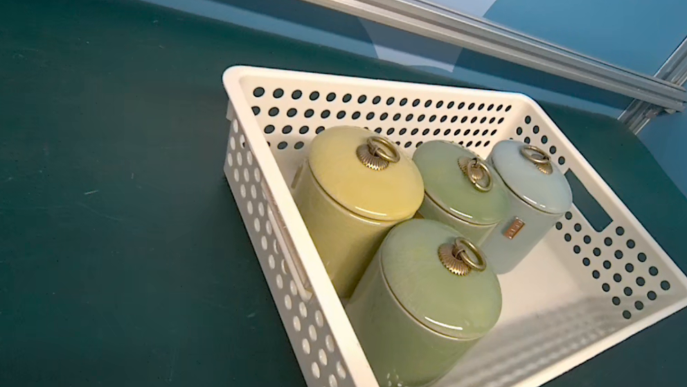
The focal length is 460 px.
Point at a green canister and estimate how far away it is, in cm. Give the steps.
Pixel: (424, 304)
Endpoints: (372, 262), (463, 354)
Apparent span = √((463 - 372)² + (354 - 262)²) = 129 px
True span ≈ 6.8 cm
Depth = focal length · true span / apparent span = 460 · 6.8 / 129 = 24.2 cm
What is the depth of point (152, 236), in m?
0.292
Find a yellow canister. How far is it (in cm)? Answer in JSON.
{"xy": [354, 183], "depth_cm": 27.2}
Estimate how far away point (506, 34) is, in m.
0.581
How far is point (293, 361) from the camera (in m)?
0.282
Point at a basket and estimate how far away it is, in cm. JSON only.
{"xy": [595, 284], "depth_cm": 45.6}
